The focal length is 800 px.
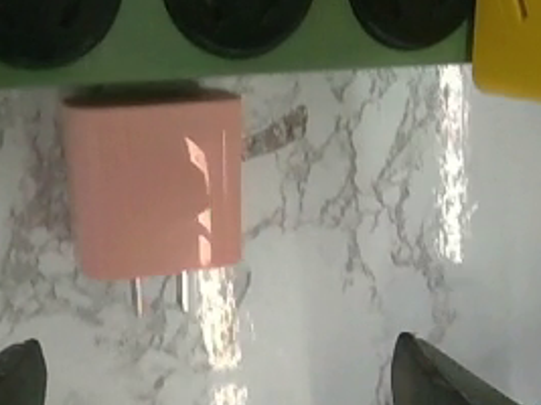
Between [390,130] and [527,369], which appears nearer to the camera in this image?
[390,130]

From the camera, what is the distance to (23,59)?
16.6cm

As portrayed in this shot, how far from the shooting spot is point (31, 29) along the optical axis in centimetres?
16.5

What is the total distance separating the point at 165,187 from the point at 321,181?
6.1 cm

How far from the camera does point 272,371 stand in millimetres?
246

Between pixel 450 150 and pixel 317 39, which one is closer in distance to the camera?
pixel 317 39

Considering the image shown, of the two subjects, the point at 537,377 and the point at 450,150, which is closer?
the point at 450,150

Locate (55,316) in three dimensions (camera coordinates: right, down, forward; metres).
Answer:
(-0.059, 0.032, 0.214)

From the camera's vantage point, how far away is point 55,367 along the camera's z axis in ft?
0.715

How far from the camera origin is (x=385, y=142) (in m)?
0.240

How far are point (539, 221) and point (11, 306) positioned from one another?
17.2 cm

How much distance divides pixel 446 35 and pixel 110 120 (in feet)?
0.281

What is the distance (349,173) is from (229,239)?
2.10 inches

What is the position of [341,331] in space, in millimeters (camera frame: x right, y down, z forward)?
(22, 41, 252)

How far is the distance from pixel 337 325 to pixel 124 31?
12.0 cm

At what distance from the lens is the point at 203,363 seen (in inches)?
9.27

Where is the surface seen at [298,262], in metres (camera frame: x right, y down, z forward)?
(0.008, 0.018, 0.239)

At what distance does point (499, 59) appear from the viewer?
0.195 m

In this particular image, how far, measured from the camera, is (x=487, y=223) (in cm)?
26.2

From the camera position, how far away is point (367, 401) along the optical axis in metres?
0.263

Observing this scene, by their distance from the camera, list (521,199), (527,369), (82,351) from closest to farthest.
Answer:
(82,351), (521,199), (527,369)

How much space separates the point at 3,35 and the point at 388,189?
0.125 metres

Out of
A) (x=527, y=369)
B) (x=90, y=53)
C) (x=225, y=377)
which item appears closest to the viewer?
(x=90, y=53)
